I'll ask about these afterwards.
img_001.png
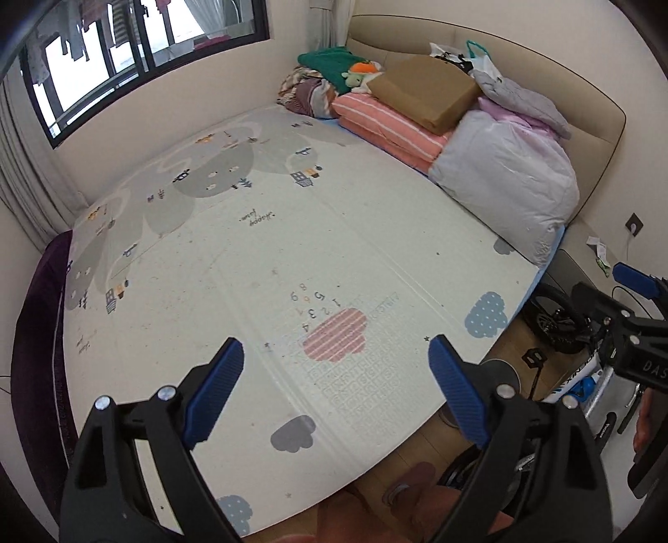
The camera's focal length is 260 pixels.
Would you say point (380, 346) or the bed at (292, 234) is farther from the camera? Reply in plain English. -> The bed at (292, 234) lies farther out.
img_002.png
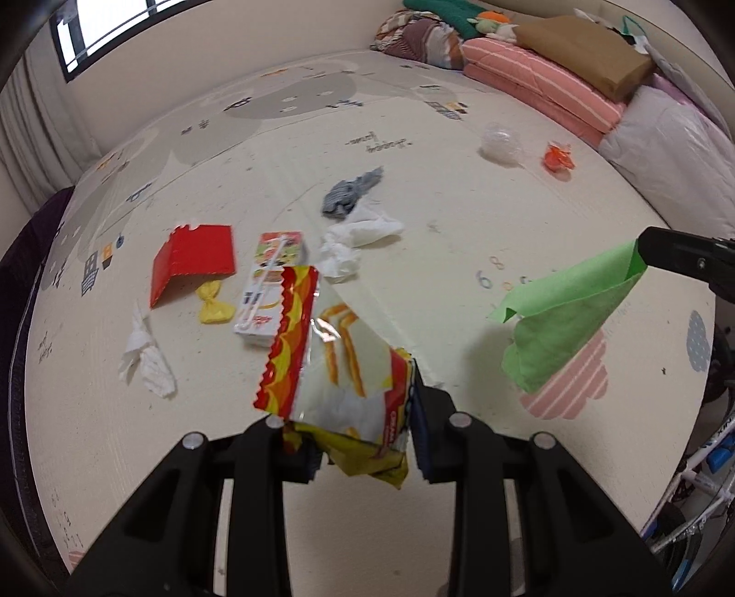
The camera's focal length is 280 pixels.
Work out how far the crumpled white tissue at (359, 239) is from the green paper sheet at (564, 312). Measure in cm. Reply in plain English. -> 24.1 centimeters or so.
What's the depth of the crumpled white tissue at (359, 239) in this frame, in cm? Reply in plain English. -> The crumpled white tissue at (359, 239) sits about 32.0 centimeters away.
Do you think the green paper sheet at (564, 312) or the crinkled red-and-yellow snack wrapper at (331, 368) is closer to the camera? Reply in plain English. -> Pretty sure it's the crinkled red-and-yellow snack wrapper.
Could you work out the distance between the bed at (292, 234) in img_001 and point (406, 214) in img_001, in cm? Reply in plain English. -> approx 35.7 centimeters
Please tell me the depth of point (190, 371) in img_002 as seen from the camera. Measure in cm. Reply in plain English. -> Roughly 25.9 centimeters.
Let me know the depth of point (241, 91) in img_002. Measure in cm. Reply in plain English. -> About 74.3 centimeters.
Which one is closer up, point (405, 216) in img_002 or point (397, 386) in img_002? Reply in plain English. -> Going with point (397, 386) in img_002.
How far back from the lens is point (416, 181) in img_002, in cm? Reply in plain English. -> About 39.6 centimeters.
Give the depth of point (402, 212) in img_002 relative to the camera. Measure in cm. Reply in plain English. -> 36.3 centimeters.
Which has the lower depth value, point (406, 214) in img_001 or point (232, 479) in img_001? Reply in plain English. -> Looks like point (232, 479) in img_001.
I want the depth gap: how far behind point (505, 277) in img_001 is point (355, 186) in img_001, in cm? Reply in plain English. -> My estimate is 21.4 centimeters.
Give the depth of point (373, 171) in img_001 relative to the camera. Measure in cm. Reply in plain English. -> Its depth is about 90.2 centimeters.
